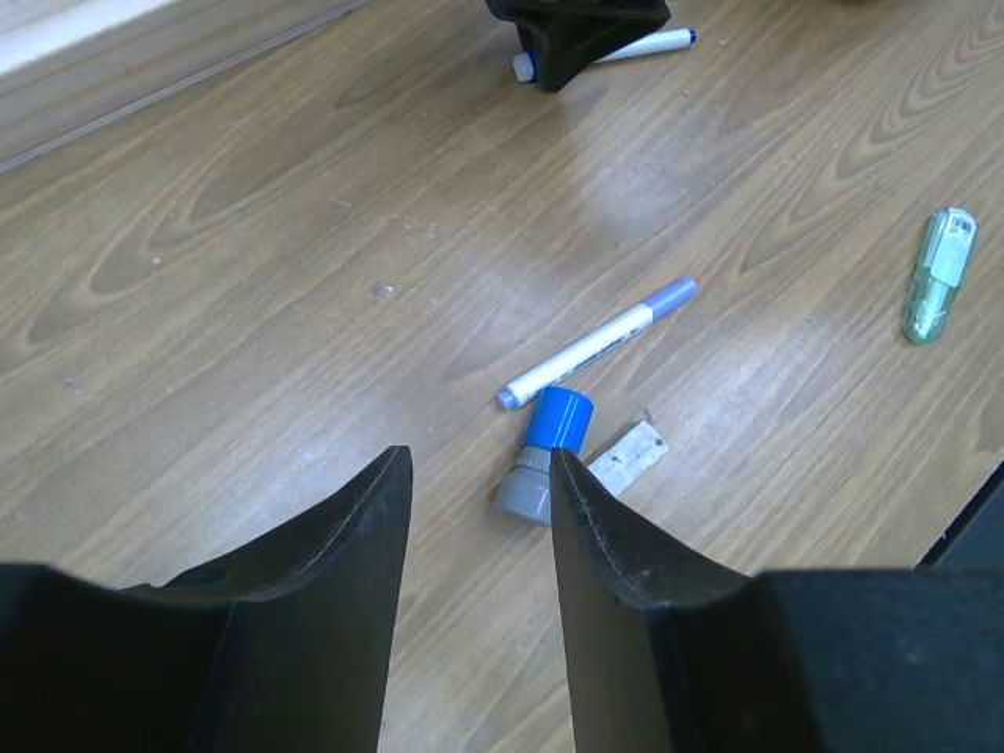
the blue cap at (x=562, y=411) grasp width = 0.026 metres
